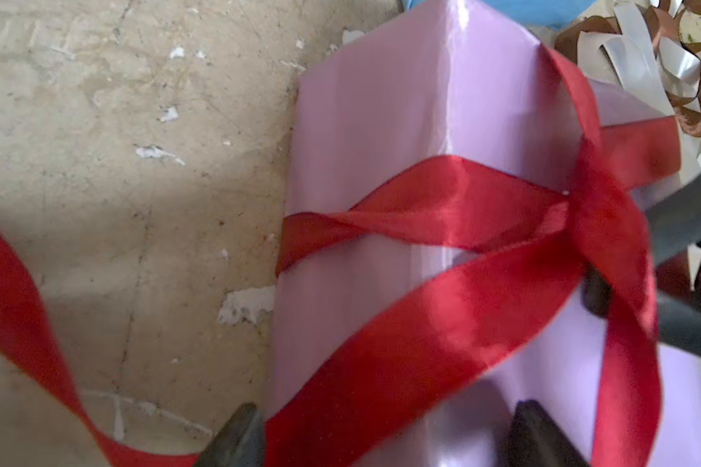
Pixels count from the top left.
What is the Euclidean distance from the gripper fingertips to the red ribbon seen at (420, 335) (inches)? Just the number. 0.9
